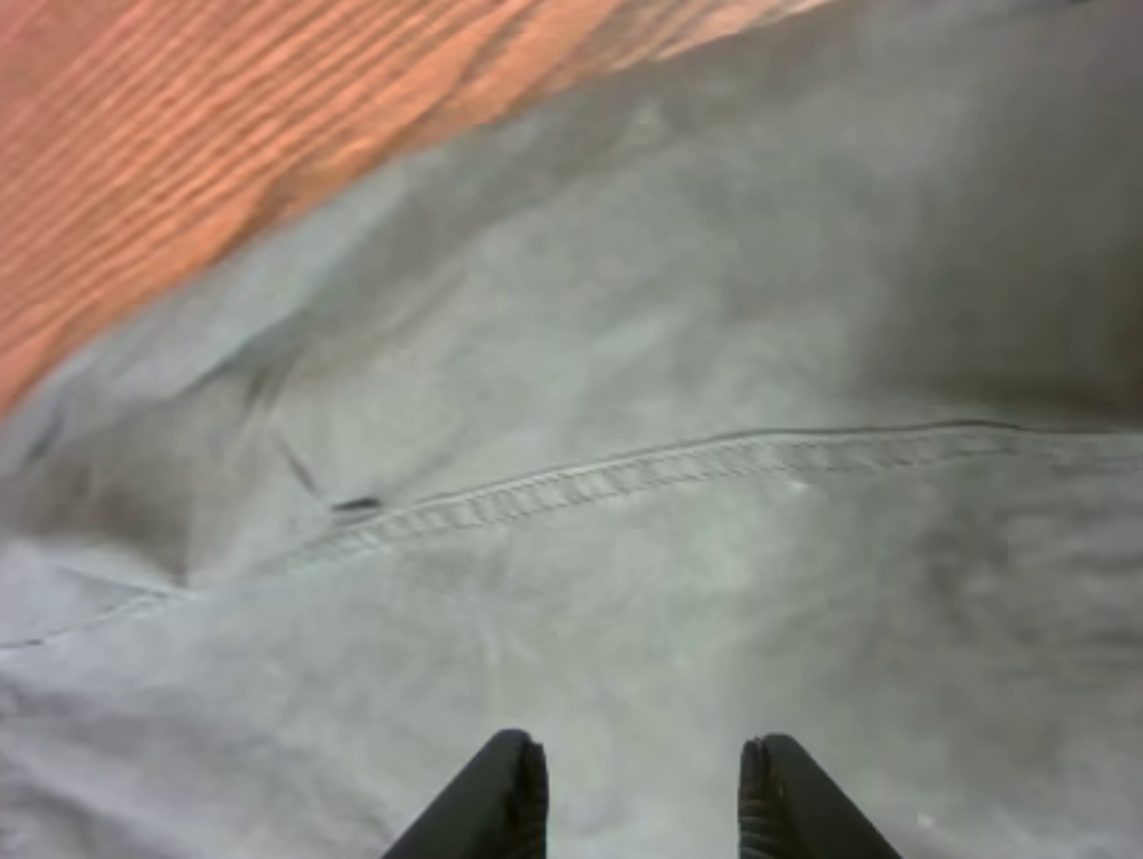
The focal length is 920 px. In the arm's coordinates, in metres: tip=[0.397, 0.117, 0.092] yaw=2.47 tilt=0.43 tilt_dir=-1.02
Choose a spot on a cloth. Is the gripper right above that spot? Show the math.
Cloth: at (812, 398)
Going straight down, the gripper lands at: (840, 492)
Error right in the image ≈ -0.006 m
Error up in the image ≈ 0.019 m
Image right, in the arm's axes = (cos(yaw), sin(yaw)) = (cos(2.47), sin(2.47)) = (-0.783, 0.622)
Image up, in the arm's axes = (-sin(yaw), cos(yaw)) = (-0.622, -0.783)
Move = error right × image right + error up × image up = -0.006 × (-0.783, 0.622) + 0.019 × (-0.622, -0.783) = (-0.007, -0.019) m
New position = tip + move = (0.397, 0.117) + (-0.007, -0.019) = (0.390, 0.098) m
Distance to move = √((-0.007)² + (-0.019)²) = 0.02025 m
Lined up (within 0.02 m)? 0.02025 ≥ 0.02, so no
